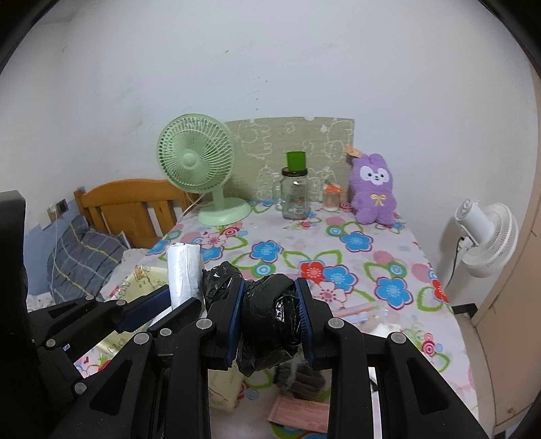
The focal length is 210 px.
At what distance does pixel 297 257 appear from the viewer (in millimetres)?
445

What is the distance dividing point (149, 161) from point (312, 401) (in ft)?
3.014

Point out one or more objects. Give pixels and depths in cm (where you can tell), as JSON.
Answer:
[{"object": "crumpled black plastic bag", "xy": [270, 317], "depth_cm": 9.0}, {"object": "white fan", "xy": [487, 232]}, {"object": "flower-print table", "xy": [355, 256], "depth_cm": 42.7}]

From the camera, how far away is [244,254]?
0.468m

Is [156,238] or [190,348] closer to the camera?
[190,348]

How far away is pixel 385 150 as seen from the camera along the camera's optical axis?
1.827 feet

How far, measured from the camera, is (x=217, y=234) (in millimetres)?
554

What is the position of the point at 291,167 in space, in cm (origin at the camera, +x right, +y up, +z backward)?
(6.0, 16.8, -52.5)

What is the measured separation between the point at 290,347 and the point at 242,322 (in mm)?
29

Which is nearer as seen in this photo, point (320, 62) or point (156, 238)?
point (320, 62)

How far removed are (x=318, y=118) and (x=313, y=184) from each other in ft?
0.722

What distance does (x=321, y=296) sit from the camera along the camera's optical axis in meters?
0.344

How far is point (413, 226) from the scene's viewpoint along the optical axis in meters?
0.661

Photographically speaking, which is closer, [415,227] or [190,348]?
[190,348]

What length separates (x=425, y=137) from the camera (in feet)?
1.611

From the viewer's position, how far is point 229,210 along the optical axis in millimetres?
623

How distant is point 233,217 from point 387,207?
44.7cm

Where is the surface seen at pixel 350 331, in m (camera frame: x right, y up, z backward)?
(0.032, -0.039, -0.071)
